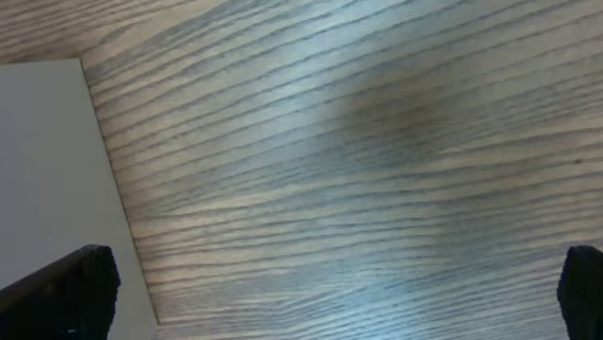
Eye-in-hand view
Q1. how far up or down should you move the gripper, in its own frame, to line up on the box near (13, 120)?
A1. 3.2 cm down

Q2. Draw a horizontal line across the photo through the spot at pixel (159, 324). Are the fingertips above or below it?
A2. Above

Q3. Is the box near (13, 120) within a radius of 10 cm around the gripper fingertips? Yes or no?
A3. No

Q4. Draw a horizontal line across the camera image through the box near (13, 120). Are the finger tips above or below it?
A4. Below

